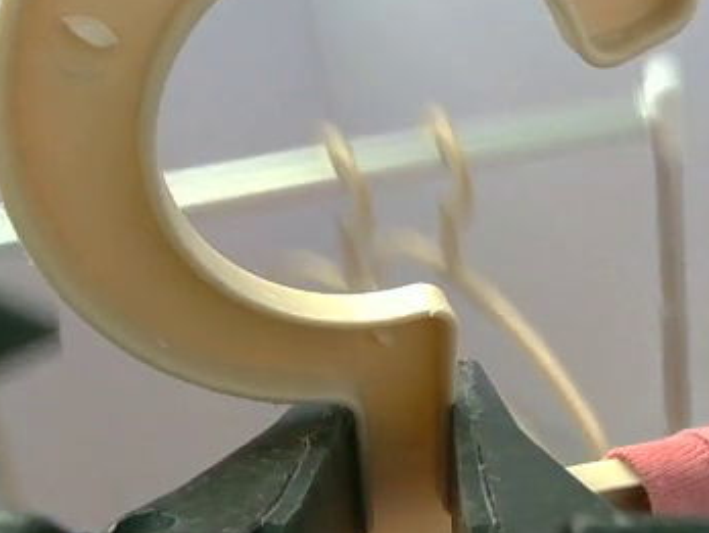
Relative to the camera, is the spot at x=509, y=33 farther off than the spot at x=56, y=125? (yes/no)
yes
Where in the image can you see a hook? Not visible? Then just say missing.
x=176, y=35
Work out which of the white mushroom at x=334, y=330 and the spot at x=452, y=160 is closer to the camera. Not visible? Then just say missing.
missing
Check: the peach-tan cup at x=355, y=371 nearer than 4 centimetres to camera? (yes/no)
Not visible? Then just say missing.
missing
When you look at this picture and think about how far things are from the camera, which would you say is nearer, the spot at x=258, y=88 or the spot at x=411, y=348?
the spot at x=411, y=348
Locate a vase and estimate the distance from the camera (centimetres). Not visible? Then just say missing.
missing
